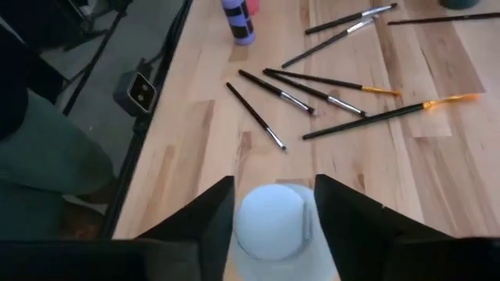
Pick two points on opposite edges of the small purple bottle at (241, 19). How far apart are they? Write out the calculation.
Physical size ≈ 3.1 cm
Opposite edges: (229, 23), (249, 17)
Size in the image = √((249 - 229)² + (23 - 17)²) = 21 px
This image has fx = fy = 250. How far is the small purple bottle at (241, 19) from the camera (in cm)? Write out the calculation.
Distance = focal length × physical size / size in the image = 250 × 3.1 / 21 = 36.9 cm
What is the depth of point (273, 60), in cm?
36.5
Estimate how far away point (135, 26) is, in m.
2.08
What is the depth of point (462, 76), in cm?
27.9
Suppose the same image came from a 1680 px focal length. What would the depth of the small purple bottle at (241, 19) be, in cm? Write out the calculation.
Distance = focal length × physical size / size in the image = 1680 × 3.1 / 21 = 248.0 cm
